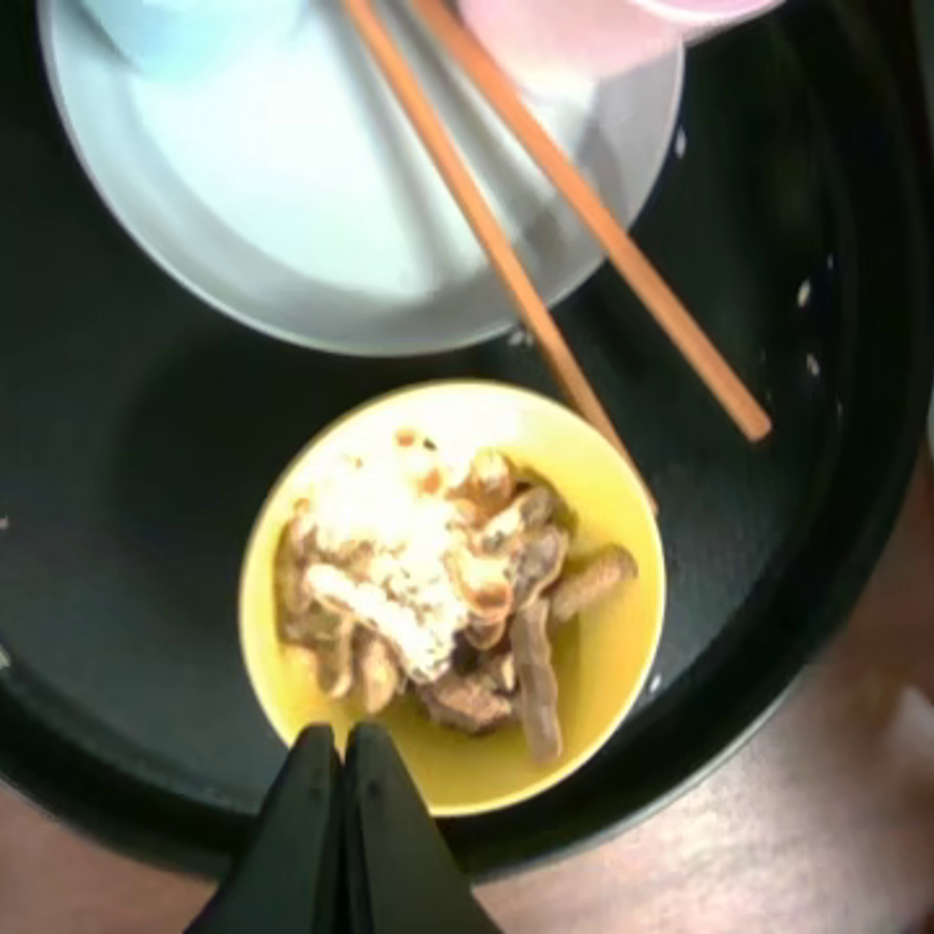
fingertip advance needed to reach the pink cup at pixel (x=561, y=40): 175 mm.
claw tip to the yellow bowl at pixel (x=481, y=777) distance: 165 mm.
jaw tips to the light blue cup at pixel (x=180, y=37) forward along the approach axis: 163 mm.
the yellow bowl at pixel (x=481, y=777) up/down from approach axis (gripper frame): Down 116 mm.
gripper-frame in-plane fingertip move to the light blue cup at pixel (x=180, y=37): Left 42 mm, up 77 mm.
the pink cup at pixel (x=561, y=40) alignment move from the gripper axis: Right 55 mm, up 77 mm.
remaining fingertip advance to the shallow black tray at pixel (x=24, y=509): 153 mm.
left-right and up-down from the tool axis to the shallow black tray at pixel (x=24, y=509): Left 99 mm, down 51 mm.
